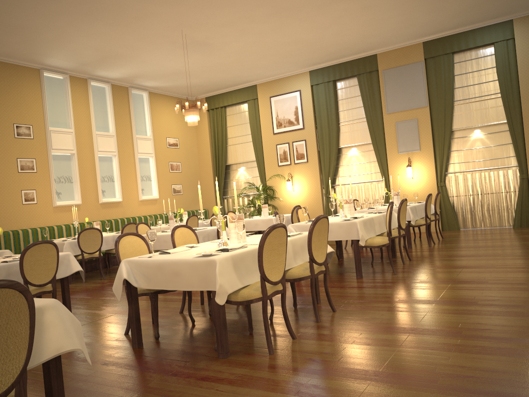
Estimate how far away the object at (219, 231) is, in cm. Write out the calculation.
Opposite edges: (217, 220), (219, 239)
Physical size ≈ 19.8 cm
Apparent size = √((219 - 217)² + (239 - 220)²) = 19 px
Focal length ≈ 460 px
Distance = focal length · physical size / apparent size = 460 · 19.8 / 19 = 479.4 cm
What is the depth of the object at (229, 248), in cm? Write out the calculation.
Opposite edges: (216, 251), (247, 244)
Physical size ≈ 26.5 cm
Apparent size = √((247 - 216)² + (251 - 244)²) = 32 px
Distance = focal length · physical size / apparent size = 460 · 26.5 / 32 = 380.9 cm
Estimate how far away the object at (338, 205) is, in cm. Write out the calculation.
Opposite edges: (333, 192), (343, 216)
Physical size ≈ 39.0 cm
Apparent size = √((343 - 333)² + (216 - 192)²) = 26 px
Distance = focal length · physical size / apparent size = 460 · 39.0 / 26 = 690.0 cm
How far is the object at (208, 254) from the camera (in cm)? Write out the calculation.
Opposite edges: (194, 255), (221, 253)
Physical size ≈ 21.1 cm
Apparent size = √((221 - 194)² + (255 - 253)²) = 27 px
Distance = focal length · physical size / apparent size = 460 · 21.1 / 27 = 359.5 cm
